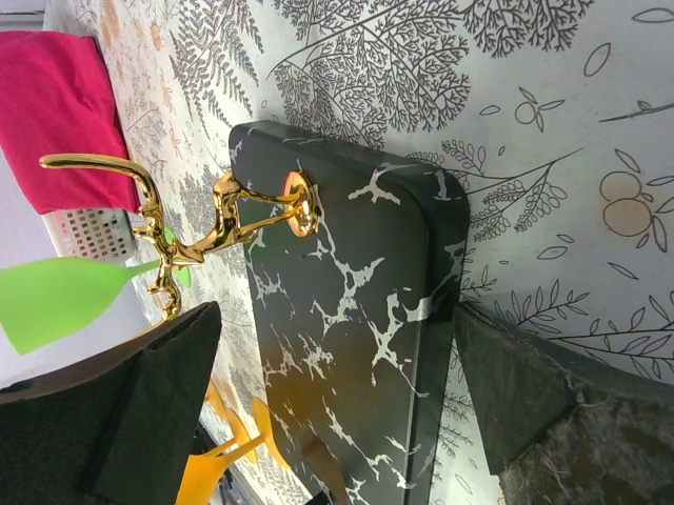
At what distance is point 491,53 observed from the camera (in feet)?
0.367

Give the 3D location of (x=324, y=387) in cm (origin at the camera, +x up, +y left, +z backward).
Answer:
(-7.0, 0.8, -22.1)

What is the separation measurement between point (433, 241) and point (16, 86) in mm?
546

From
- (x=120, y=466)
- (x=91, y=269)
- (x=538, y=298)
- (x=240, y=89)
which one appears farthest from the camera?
(x=91, y=269)

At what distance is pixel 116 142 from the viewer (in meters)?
0.485

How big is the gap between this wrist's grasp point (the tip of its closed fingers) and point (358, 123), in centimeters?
7.3

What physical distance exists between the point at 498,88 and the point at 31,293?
42.0cm

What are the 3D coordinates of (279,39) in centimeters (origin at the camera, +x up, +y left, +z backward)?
(9.9, 2.8, -18.6)

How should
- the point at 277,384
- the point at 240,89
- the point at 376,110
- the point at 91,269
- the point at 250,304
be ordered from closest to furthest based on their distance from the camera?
the point at 376,110 → the point at 240,89 → the point at 277,384 → the point at 250,304 → the point at 91,269

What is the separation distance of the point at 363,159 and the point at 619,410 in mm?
108

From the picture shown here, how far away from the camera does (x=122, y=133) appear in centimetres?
48.7

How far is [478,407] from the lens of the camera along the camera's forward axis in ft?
0.414

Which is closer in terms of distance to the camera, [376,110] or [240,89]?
[376,110]

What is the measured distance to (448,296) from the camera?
0.144 m

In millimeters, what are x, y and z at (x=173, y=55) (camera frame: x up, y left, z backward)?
(143, 119, -289)

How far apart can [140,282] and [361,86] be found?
0.738 metres

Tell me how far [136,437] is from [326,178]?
4.15 inches

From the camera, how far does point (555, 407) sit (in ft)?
0.264

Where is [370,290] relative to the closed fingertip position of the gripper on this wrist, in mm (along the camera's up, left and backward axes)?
(6, -12, -10)

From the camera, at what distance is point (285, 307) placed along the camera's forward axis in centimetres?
22.7

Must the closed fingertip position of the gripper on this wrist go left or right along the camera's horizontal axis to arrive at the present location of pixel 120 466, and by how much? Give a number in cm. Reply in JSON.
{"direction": "left", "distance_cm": 4.3}

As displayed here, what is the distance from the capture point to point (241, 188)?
15.4 cm

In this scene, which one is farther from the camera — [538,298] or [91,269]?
[91,269]

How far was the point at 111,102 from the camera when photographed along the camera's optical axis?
464mm

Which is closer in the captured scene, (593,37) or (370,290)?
(593,37)

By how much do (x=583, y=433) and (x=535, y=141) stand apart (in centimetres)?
7.4

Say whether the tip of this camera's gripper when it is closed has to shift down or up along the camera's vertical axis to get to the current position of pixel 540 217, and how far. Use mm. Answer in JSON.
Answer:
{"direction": "up", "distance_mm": 30}
